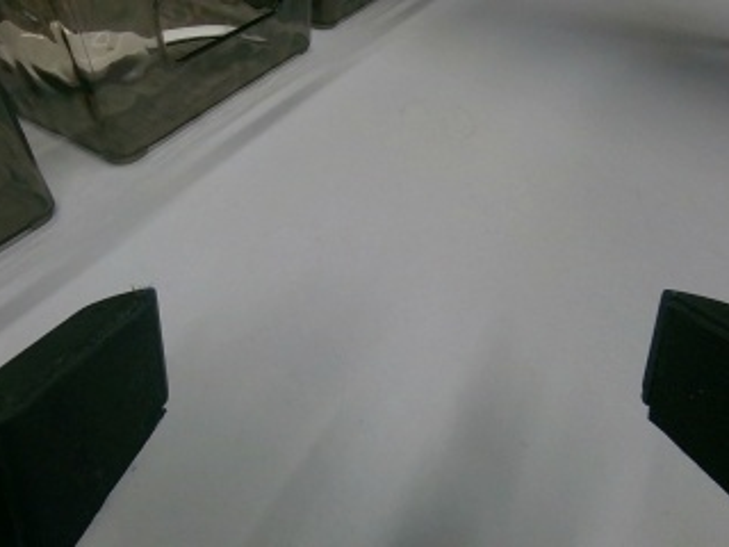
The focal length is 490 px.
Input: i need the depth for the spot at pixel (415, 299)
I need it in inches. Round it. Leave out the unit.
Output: 7
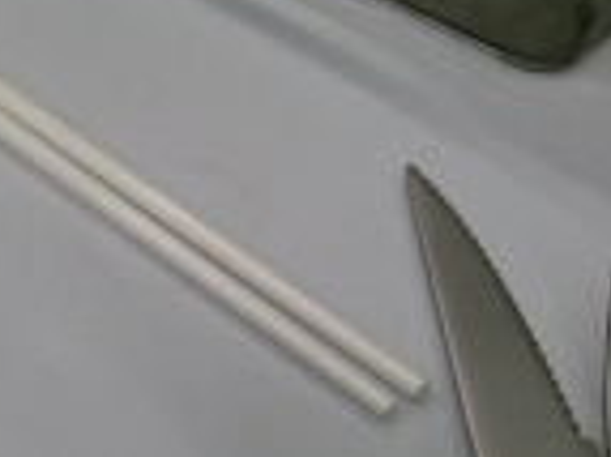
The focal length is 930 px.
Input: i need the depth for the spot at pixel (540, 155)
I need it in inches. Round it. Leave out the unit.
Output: 9
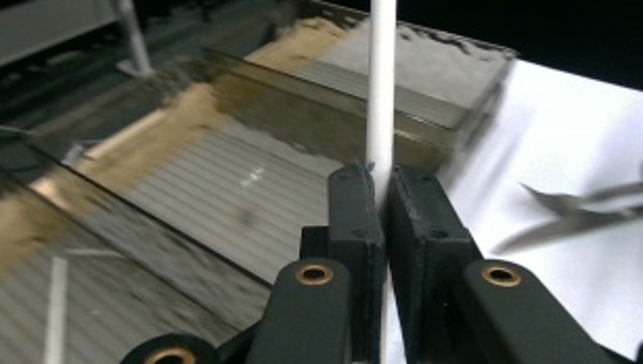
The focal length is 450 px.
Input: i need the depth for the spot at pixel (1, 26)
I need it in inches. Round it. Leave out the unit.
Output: 59
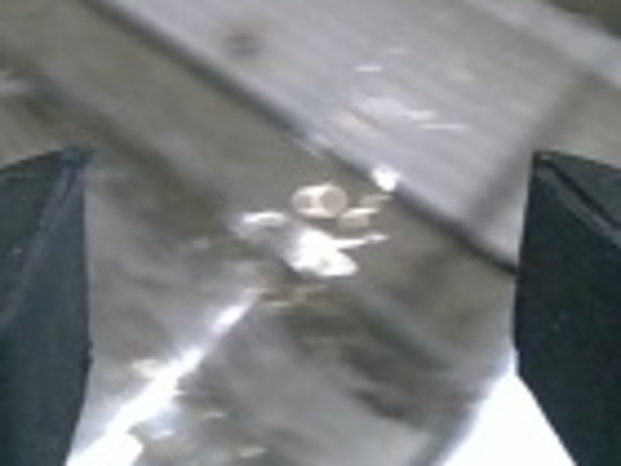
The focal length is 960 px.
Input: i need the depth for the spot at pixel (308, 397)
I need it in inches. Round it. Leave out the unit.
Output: 10
